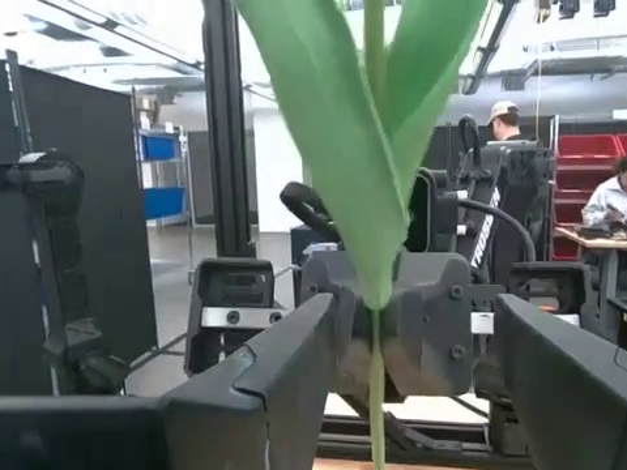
How far are the gripper fingertips from the green-leaved artificial tulip stem near (362, 111)? (in centimetres) 5.1 cm
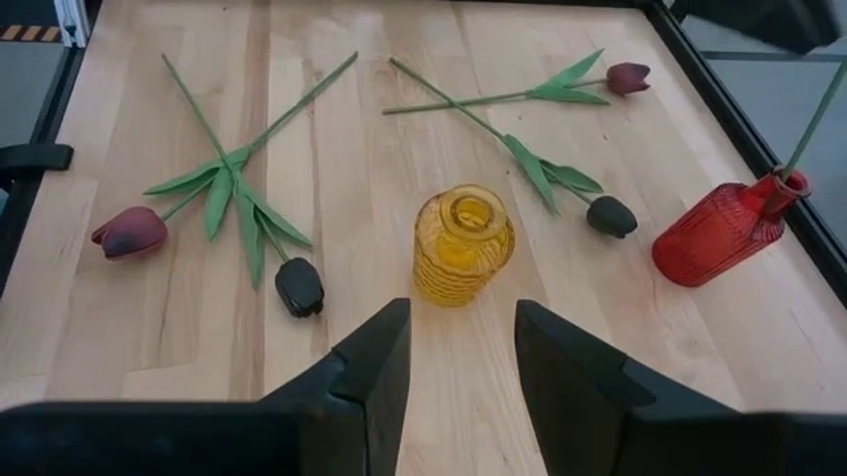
How far are the gripper fingertips from the yellow vase near (463, 225)? (in centimetres) 17.8 cm
